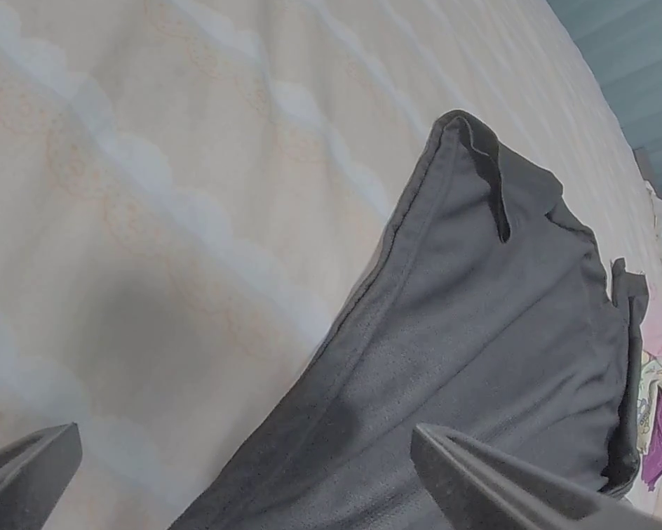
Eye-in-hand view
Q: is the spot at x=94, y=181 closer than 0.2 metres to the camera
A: yes
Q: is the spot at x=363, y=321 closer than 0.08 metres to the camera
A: no
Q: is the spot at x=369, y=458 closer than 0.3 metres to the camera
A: yes
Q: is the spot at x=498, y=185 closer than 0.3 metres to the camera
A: yes
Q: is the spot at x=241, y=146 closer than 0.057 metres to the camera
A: no
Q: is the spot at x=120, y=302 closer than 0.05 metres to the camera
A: no
